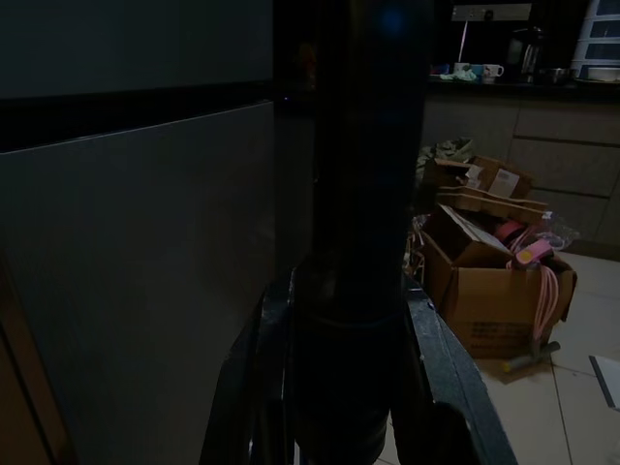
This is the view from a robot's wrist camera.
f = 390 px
Question: Which is nearer in depth, the surface at (89,253) or the surface at (535,281)?
A: the surface at (89,253) B: the surface at (535,281)
Answer: A

Question: Which is nearer in depth, the surface at (467,377) or the surface at (108,197)?
A: the surface at (467,377) B: the surface at (108,197)
Answer: A

Question: Which is nearer in depth, the surface at (471,219) or the surface at (122,238)?
A: the surface at (471,219) B: the surface at (122,238)
Answer: B

Question: Give the depth of the surface at (75,430) relative to the camera.
A: 10 inches B: 37 inches C: 19 inches D: 5 inches
Answer: C

